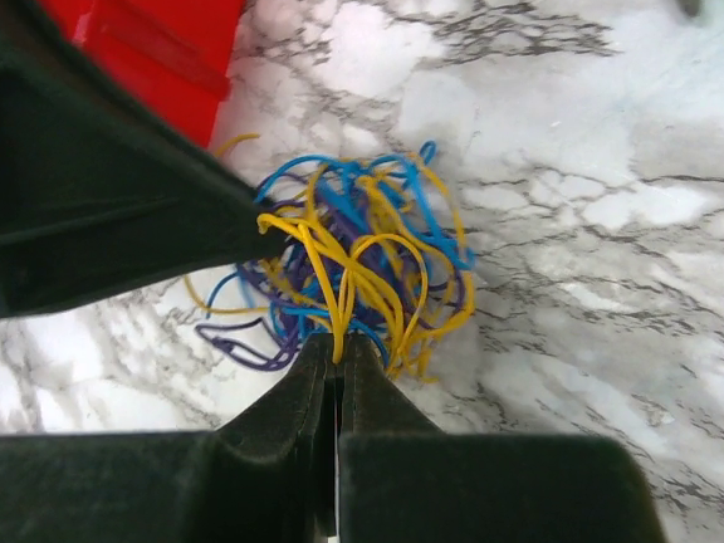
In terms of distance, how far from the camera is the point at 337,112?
0.735 ft

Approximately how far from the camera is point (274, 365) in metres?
0.215

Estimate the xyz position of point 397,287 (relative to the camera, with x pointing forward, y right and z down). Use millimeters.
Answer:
(166, 12, 5)

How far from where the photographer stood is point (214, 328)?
9.64 inches

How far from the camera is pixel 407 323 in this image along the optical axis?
0.544ft

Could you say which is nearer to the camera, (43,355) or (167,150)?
(167,150)

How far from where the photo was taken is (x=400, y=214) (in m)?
0.174

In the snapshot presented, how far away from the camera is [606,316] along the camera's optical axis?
15.4 centimetres

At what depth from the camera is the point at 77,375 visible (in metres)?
0.302

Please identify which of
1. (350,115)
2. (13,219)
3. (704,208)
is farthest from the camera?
(350,115)

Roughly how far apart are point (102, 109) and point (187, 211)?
0.117ft

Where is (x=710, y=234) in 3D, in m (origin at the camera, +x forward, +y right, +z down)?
(0.143, 0.102, -0.011)

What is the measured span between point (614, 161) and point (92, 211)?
15.8cm

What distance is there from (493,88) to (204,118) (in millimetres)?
152

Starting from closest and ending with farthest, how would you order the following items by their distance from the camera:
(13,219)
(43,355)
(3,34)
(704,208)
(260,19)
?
(3,34)
(13,219)
(704,208)
(260,19)
(43,355)

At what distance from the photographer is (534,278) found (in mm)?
168

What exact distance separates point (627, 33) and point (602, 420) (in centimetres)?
12.7

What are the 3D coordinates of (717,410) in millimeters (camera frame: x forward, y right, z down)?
(136, 100, 39)

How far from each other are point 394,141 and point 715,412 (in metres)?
0.145

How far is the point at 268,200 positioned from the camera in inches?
6.39

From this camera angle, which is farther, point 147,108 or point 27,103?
point 147,108

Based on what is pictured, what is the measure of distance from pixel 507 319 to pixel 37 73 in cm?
14.9
